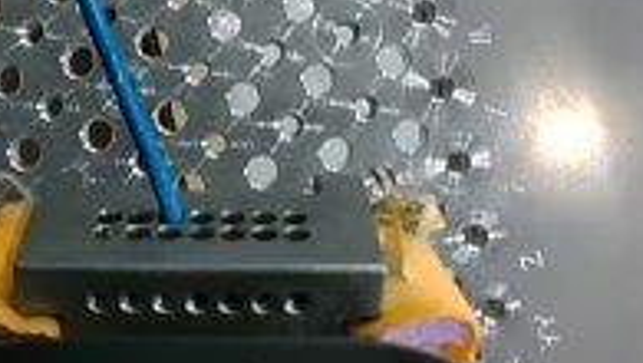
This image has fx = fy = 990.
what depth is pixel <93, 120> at 26.9cm.
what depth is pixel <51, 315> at 11.0cm.
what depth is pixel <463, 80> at 27.8cm.
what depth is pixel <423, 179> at 27.9cm.
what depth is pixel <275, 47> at 27.2cm.
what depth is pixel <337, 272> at 11.1cm.
